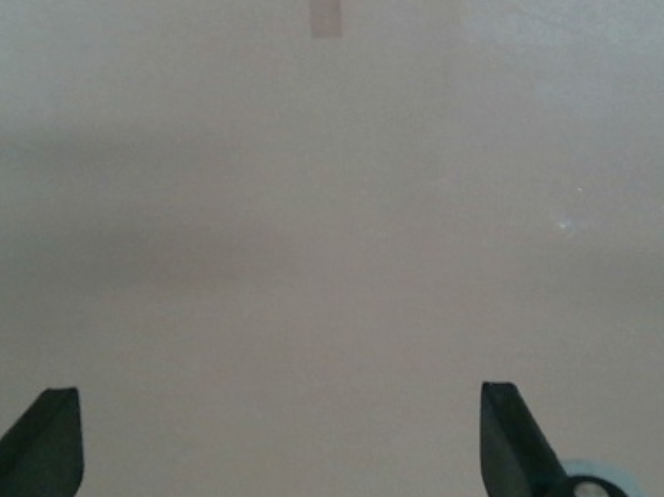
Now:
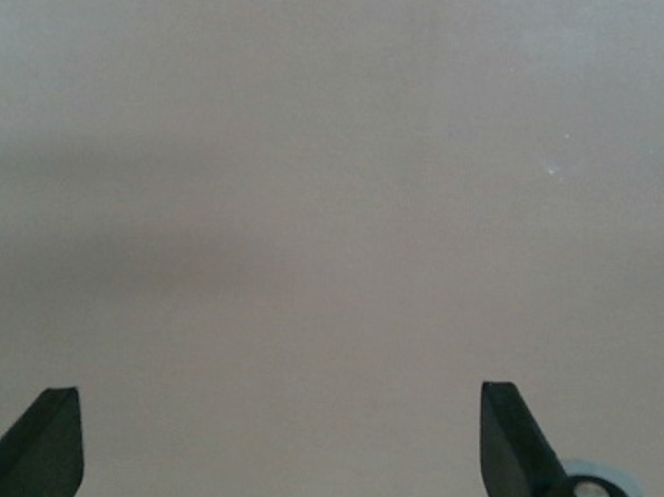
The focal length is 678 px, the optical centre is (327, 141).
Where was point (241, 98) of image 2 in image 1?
[245, 141]
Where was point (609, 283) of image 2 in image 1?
[618, 341]
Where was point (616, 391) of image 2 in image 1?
[622, 452]
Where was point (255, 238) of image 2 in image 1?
[255, 284]
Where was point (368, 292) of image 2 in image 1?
[370, 343]
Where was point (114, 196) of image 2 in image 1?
[110, 237]
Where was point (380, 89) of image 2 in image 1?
[389, 136]
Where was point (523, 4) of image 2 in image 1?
[539, 53]
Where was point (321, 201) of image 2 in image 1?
[324, 249]
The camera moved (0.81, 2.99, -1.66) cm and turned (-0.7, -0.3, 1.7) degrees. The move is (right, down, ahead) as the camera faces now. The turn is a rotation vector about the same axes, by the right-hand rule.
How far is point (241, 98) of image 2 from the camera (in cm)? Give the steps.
In image 1: (245, 141)
Lens distortion: small
Without the rotation = (245, 141) rotated by (0.7, 0.3, -1.7) degrees = (249, 135)
Shift in y = 135 - 98 = 37 px
Pixels from centre = 135 - 141 = -6 px
Depth = (focal length · move down - pixels from centre · move ahead) / shift = (678 · 2.99 - (-6) · (-1.66)) / 37 = (2027.22 - 9.96) / 37 = 2017.26 / 37 = 54.5 cm
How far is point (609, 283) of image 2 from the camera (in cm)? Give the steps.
In image 1: (618, 341)
Lens distortion: small
Without the rotation = (618, 341) rotated by (0.7, 0.3, -1.7) degrees = (627, 324)
Shift in y = 324 - 283 = 41 px
Pixels from centre = 324 - 141 = 183 px
Depth = (focal length · move down - pixels from centre · move ahead) / shift = (678 · 2.99 - 183 · (-1.66)) / 41 = (2027.22 - (-303.78)) / 41 = 2331 / 41 = 56.9 cm
